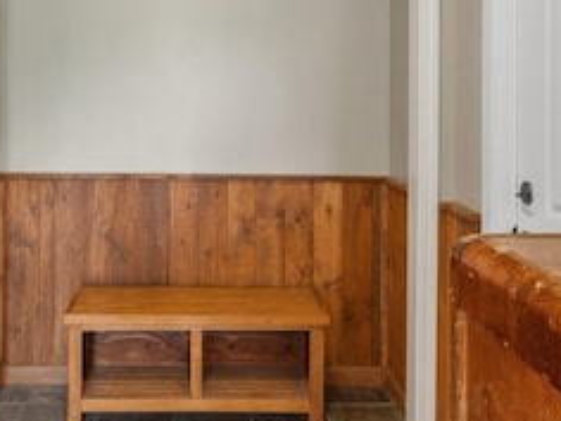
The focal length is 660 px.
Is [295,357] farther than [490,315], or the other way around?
[295,357]

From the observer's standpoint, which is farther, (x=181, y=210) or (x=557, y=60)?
(x=181, y=210)

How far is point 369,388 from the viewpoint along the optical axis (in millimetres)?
3285

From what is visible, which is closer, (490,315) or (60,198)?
(490,315)

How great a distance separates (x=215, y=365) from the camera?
10.1 feet

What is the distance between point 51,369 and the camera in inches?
122

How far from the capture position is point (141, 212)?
310 centimetres

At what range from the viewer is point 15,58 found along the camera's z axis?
9.55 ft

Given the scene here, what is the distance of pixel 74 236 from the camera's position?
3064 mm

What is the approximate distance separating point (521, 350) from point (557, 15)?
133 cm

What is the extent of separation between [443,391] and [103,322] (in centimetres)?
126

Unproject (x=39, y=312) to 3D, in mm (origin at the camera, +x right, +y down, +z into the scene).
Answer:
(-1142, 468, 3077)

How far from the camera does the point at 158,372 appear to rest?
117 inches

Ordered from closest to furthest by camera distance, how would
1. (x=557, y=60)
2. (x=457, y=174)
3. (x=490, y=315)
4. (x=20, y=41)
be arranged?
(x=490, y=315), (x=557, y=60), (x=457, y=174), (x=20, y=41)

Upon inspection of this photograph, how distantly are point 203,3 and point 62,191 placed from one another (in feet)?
3.65

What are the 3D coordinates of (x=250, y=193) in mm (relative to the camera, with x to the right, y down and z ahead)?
(-156, -93, 3156)

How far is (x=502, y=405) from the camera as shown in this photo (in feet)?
2.59

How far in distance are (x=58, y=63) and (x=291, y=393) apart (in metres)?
1.79

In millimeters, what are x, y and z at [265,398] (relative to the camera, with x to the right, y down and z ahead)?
(-84, 736, 2827)

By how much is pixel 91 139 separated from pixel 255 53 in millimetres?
883

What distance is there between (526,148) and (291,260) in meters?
1.45

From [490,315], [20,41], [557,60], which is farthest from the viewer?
[20,41]

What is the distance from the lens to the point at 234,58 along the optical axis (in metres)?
3.06
